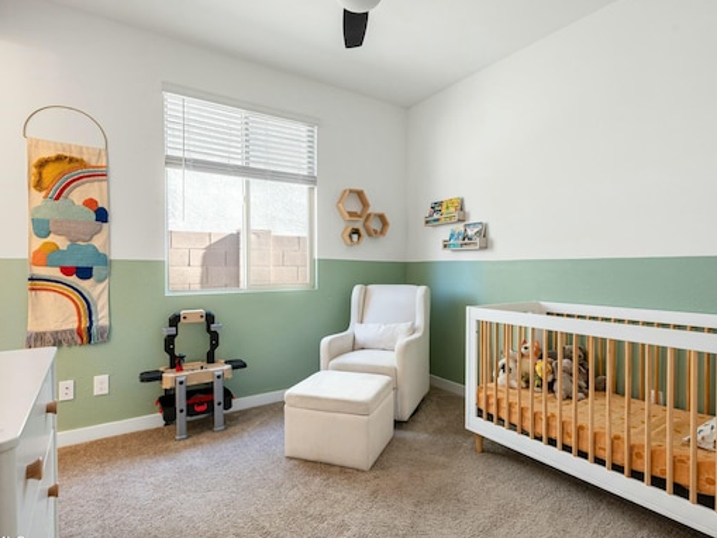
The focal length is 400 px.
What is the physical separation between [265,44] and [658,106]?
245 cm

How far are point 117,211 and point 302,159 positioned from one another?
4.53ft

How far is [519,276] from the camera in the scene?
2.84 m

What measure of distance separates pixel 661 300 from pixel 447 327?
166cm

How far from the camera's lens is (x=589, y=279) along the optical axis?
7.95ft

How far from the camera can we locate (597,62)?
7.72ft

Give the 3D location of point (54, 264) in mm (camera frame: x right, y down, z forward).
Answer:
(-1772, -28, 2424)

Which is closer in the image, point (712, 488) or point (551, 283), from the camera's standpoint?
point (712, 488)

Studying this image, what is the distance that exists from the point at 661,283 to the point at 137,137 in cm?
325

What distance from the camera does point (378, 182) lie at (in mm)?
3695

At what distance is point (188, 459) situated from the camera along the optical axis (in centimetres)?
226

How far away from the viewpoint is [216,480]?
2023 mm

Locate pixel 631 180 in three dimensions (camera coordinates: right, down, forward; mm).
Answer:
(1562, -502, 2215)

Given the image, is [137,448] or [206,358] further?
[206,358]

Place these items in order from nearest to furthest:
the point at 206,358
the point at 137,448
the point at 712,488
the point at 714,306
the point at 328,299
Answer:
the point at 712,488 → the point at 714,306 → the point at 137,448 → the point at 206,358 → the point at 328,299

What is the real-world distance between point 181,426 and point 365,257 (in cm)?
195

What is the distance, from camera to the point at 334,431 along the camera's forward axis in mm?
2110

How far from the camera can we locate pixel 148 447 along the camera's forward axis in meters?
2.42

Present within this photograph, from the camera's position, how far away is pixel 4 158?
2328 mm

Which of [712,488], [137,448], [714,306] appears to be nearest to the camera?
[712,488]

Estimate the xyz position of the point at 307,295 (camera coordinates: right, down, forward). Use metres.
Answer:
(-0.41, 0.22, 3.32)

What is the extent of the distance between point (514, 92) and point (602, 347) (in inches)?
73.0

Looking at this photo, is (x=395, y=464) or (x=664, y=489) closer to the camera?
(x=664, y=489)
